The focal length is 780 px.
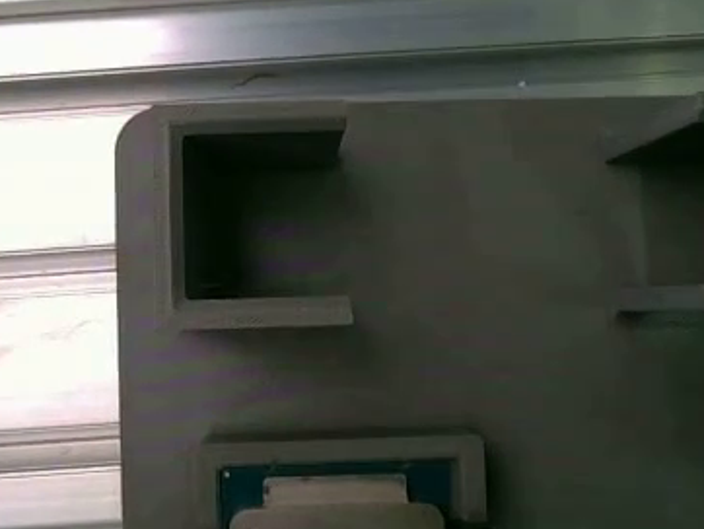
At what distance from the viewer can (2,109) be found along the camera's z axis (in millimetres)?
171

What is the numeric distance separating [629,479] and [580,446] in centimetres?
1.3

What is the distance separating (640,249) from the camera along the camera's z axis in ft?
0.573

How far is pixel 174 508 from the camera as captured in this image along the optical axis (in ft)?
0.533

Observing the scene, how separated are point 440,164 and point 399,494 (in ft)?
0.231

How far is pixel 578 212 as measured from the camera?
0.570ft

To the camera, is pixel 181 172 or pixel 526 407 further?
pixel 526 407

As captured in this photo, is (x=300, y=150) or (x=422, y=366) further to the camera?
(x=422, y=366)

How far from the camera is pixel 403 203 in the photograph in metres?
0.171

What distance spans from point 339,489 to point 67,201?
0.285ft

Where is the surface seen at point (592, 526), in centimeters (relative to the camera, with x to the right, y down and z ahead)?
(5.2, 5.7, 17.1)

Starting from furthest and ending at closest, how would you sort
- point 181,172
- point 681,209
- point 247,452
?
point 681,209, point 247,452, point 181,172

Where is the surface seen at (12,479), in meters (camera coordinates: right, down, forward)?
(-0.076, 0.048, 0.167)

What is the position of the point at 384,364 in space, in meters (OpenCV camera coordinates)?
(0.007, 0.022, 0.168)

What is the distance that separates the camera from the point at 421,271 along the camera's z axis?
0.170 meters

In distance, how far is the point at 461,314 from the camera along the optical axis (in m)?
0.170

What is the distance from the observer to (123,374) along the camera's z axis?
16.3 centimetres

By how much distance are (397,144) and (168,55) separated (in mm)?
56

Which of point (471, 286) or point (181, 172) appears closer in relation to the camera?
point (181, 172)

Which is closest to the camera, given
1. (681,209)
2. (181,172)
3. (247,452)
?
(181,172)

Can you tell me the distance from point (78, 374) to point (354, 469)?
0.214ft

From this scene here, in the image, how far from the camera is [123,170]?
0.167 metres

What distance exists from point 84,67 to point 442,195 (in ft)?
0.282
